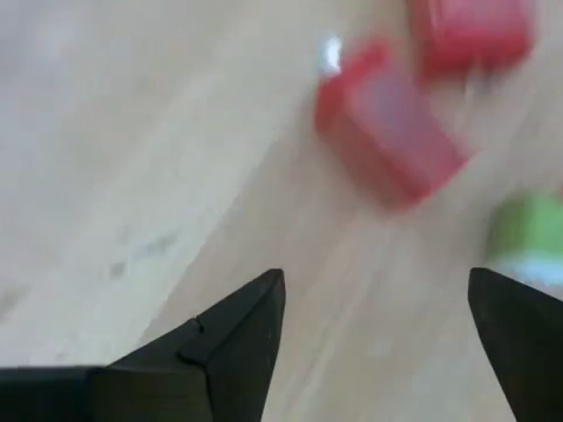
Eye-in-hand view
Prompt: to get to the red block at pixel (379, 127), which way does the gripper go and how far on each axis
Response: 0.2 in right, 1.5 in up and 1.7 in forward.

